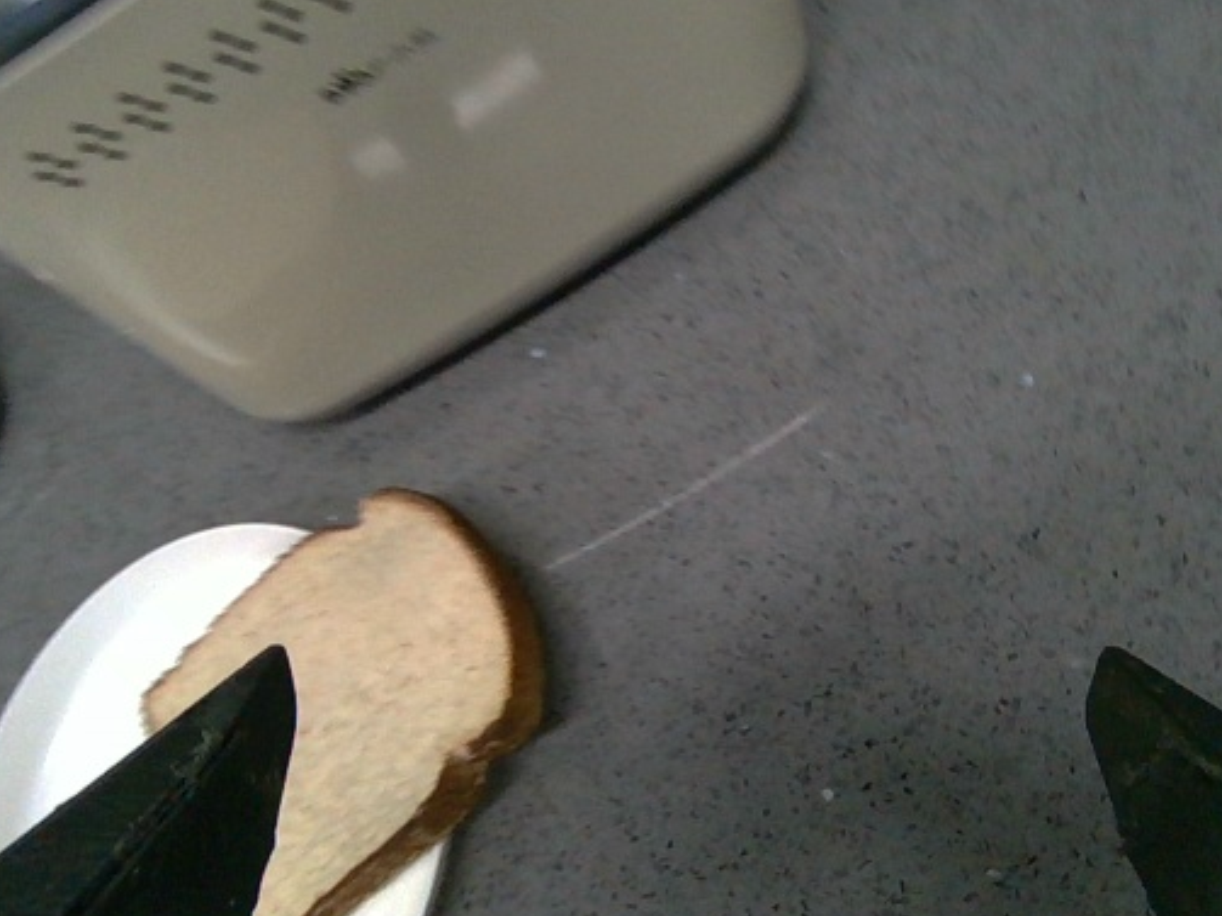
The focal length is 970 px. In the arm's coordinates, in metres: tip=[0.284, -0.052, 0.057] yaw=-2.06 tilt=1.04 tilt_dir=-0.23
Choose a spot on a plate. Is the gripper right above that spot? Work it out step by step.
Plate: pixel (59, 715)
Going straight down, the gripper lands at: (884, 829)
Gap right in the picture ≈ -0.278 m
Gap up in the picture ≈ 0.041 m
Picture right, in the arm's axes = (cos(yaw), sin(yaw)) = (cos(-2.06), sin(-2.06)) = (-0.470, -0.883)
Picture up, in the arm's axes = (-sin(yaw), cos(yaw)) = (0.883, -0.470)
Move = gap right × picture right + gap up × picture up = -0.278 × (-0.470, -0.883) + 0.041 × (0.883, -0.470) = (0.167, 0.226) m
Goal = tip + move = (0.284, -0.052) + (0.167, 0.226) = (0.451, 0.174) m
Distance to move = √(0.167² + 0.226²) = 0.281 m
Lined up (within 0.02 m)? 0.281 ≥ 0.02, so no
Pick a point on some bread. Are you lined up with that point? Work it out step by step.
Bread: pixel (385, 700)
Going straight down, the gripper lands at: (884, 829)
Gap right in the picture ≈ -0.129 m
Gap up in the picture ≈ 0.034 m
Picture right, in the arm's axes = (cos(yaw), sin(yaw)) = (cos(-2.06), sin(-2.06)) = (-0.470, -0.883)
Picture up, in the arm's axes = (-sin(yaw), cos(yaw)) = (0.883, -0.470)
Move = gap right × picture right + gap up × picture up = -0.129 × (-0.470, -0.883) + 0.034 × (0.883, -0.470) = (0.091, 0.098) m
Goal = tip + move = (0.284, -0.052) + (0.091, 0.098) = (0.375, 0.046) m
Distance to move = √(0.091² + 0.098²) = 0.134 m
Lined up (within 0.02 m)? 0.134 ≥ 0.02, so no
